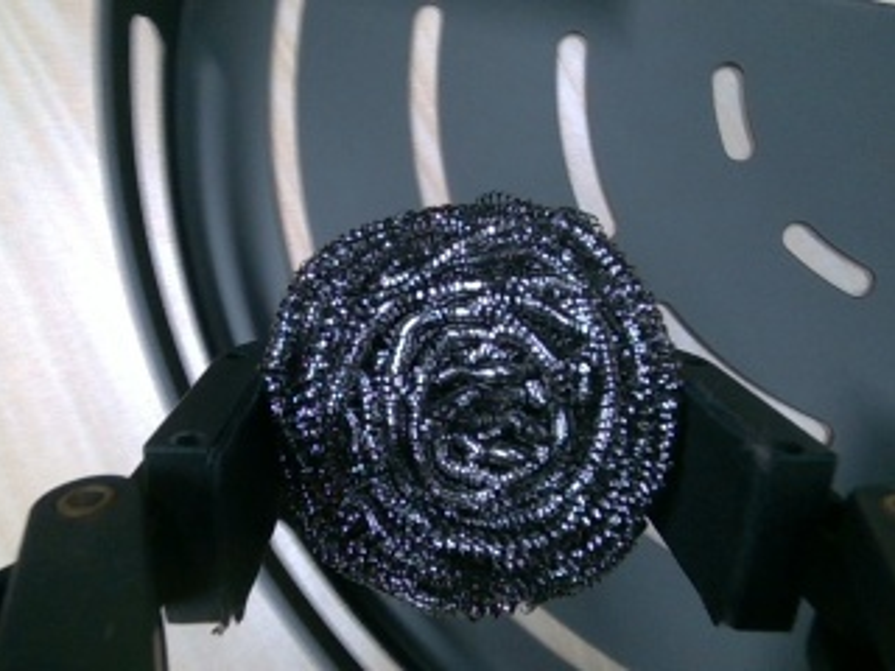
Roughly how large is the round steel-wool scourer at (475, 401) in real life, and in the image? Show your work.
True span ≈ 4.8 cm
Edge pixels: (438, 209), (516, 607)
Span in pixels = √((516 − 438)² + (607 − 209)²) = 406 px
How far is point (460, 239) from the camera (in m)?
0.07
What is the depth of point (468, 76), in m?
0.17
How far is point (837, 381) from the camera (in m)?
0.15
